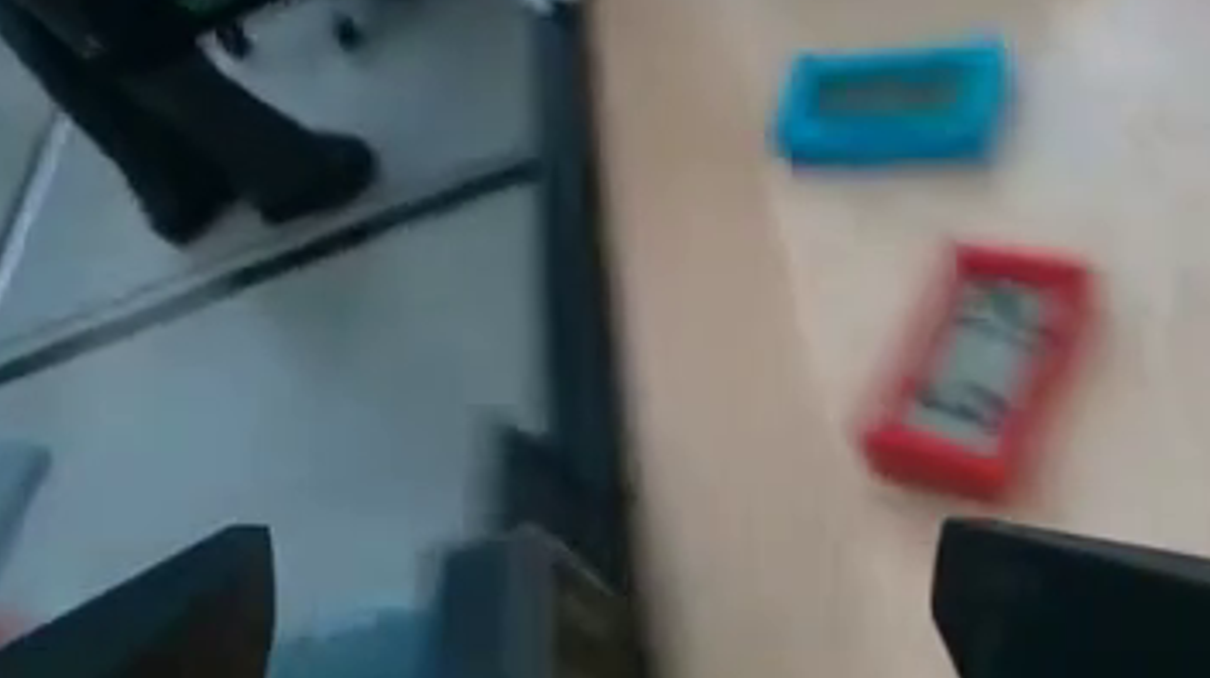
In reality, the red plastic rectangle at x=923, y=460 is 3.3 cm wide.
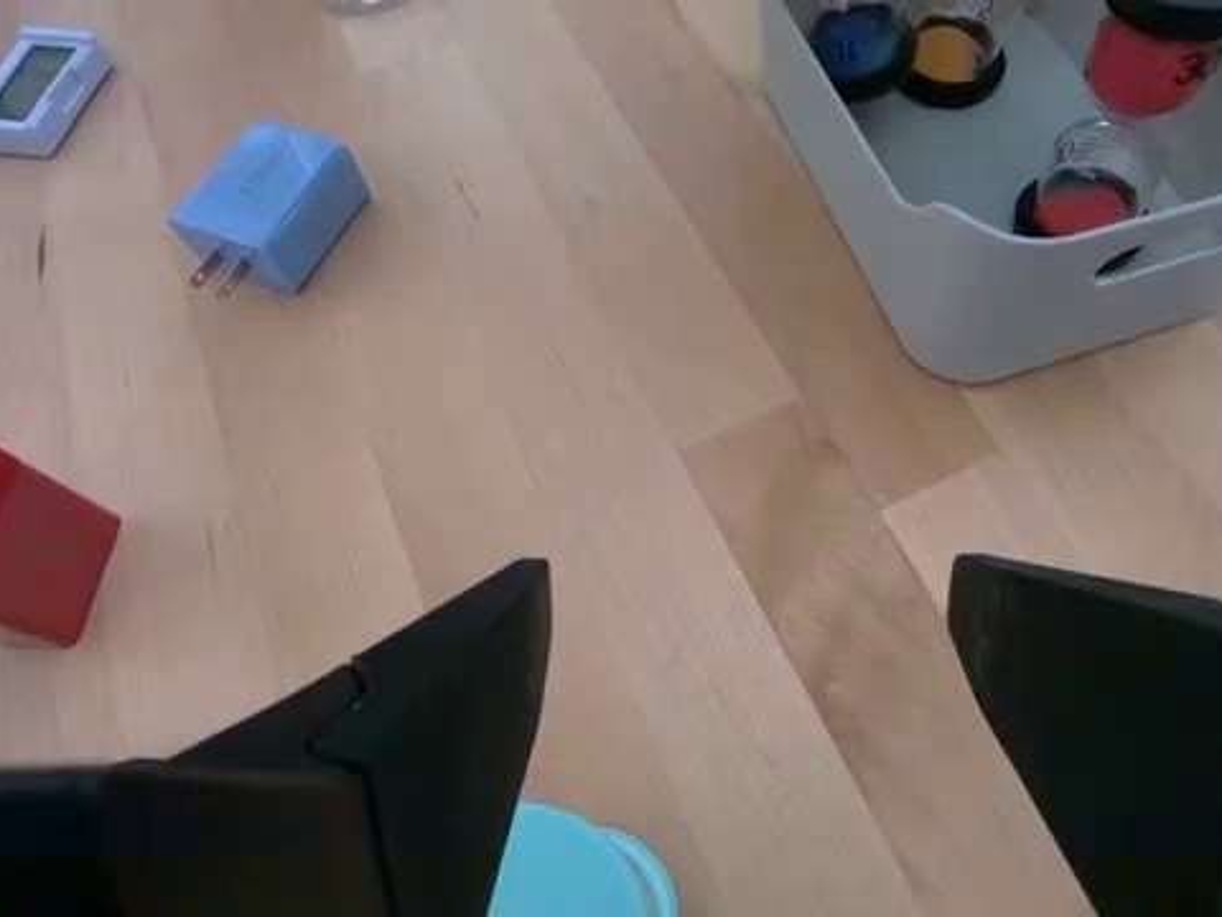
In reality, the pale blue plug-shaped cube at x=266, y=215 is 5.0 cm wide.
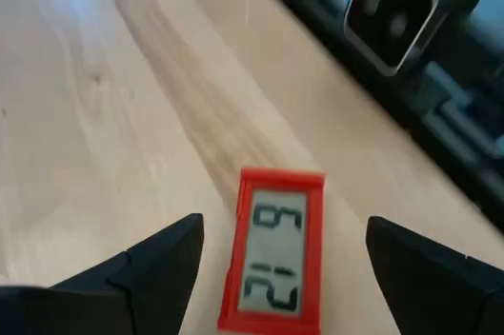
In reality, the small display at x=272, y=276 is 2.3 cm wide.
